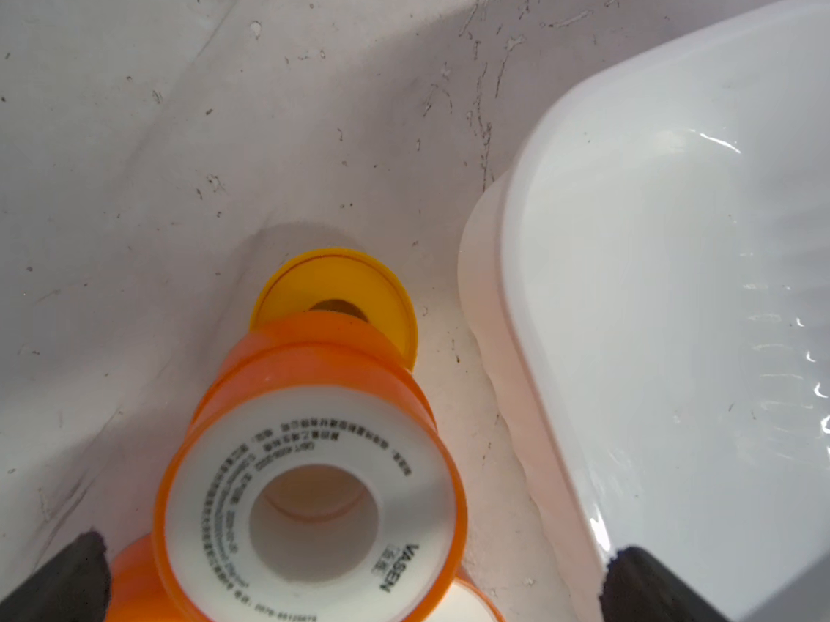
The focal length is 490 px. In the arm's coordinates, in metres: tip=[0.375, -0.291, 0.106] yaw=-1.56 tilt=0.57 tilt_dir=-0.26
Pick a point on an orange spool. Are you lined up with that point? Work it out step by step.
Orange spool: at (308, 535)
Spot straight below the gripper: (355, 523)
Error right in the picture ≈ -0.011 m
Error up in the picture ≈ -0.004 m
Picture right, in the arm's axes = (cos(yaw), sin(yaw)) = (cos(-1.56), sin(-1.56)) = (0.011, -1.000)
Picture up, in the arm's axes = (-sin(yaw), cos(yaw)) = (1.000, 0.011)
Move = error right · picture right + error up · picture up = -0.011 · (0.011, -1.000) + (-0.004) · (1.000, 0.011) = (-0.004, 0.011) m
Target = tip + move = (0.375, -0.291) + (-0.004, 0.011) = (0.371, -0.280) m
Length of the move = √((-0.004)² + 0.011²) = 0.012 m
Lined up (within 0.02 m)? 0.012 < 0.02, so yes
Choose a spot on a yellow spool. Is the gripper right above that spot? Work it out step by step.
Yellow spool: at (333, 278)
Spot straight below the gripper: (355, 523)
Error right in the picture ≈ -0.002 m
Error up in the picture ≈ 0.061 m
Picture right, in the arm's axes = (cos(yaw), sin(yaw)) = (cos(-1.56), sin(-1.56)) = (0.011, -1.000)
Picture up, in the arm's axes = (-sin(yaw), cos(yaw)) = (1.000, 0.011)
Move = error right · picture right + error up · picture up = -0.002 · (0.011, -1.000) + 0.061 · (1.000, 0.011) = (0.061, 0.003) m
Target = tip + move = (0.375, -0.291) + (0.061, 0.003) = (0.436, -0.288) m
Length of the move = √(0.061² + 0.003²) = 0.061 m
Lined up (within 0.02 m)? 0.061 ≥ 0.02, so no
